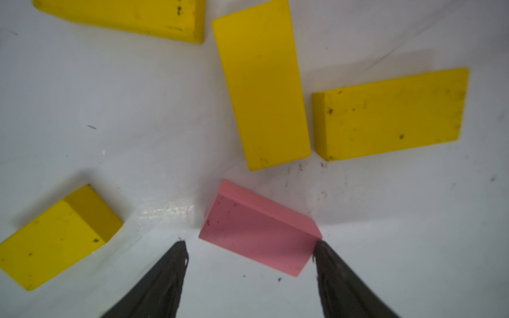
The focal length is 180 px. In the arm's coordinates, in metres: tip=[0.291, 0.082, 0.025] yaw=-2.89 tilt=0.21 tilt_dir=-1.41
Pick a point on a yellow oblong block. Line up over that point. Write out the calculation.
Yellow oblong block: pixel (398, 114)
Spot straight below the gripper: (249, 232)
Offset right in the picture ≈ 0.065 m
Offset up in the picture ≈ 0.069 m
Picture right, in the arm's axes = (cos(yaw), sin(yaw)) = (cos(-2.89), sin(-2.89)) = (-0.969, -0.249)
Picture up, in the arm's axes = (-sin(yaw), cos(yaw)) = (0.249, -0.969)
Move = offset right * picture right + offset up * picture up = 0.065 * (-0.969, -0.249) + 0.069 * (0.249, -0.969) = (-0.046, -0.083) m
New position = tip + move = (0.291, 0.082) + (-0.046, -0.083) = (0.245, -0.001) m
Length of the move = sqrt((-0.046)^2 + (-0.083)^2) = 0.095 m
Lined up to begin with (within 0.02 m)? 0.095 >= 0.02, so no
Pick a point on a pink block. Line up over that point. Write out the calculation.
Pink block: pixel (289, 231)
Spot straight below the gripper: (249, 232)
Offset right in the picture ≈ 0.020 m
Offset up in the picture ≈ 0.013 m
Picture right, in the arm's axes = (cos(yaw), sin(yaw)) = (cos(-2.89), sin(-2.89)) = (-0.969, -0.249)
Picture up, in the arm's axes = (-sin(yaw), cos(yaw)) = (0.249, -0.969)
Move = offset right * picture right + offset up * picture up = 0.020 * (-0.969, -0.249) + 0.013 * (0.249, -0.969) = (-0.016, -0.018) m
New position = tip + move = (0.291, 0.082) + (-0.016, -0.018) = (0.275, 0.064) m
Length of the move = sqrt((-0.016)^2 + (-0.018)^2) = 0.024 m
Lined up to begin with (within 0.02 m)? 0.024 >= 0.02, so no
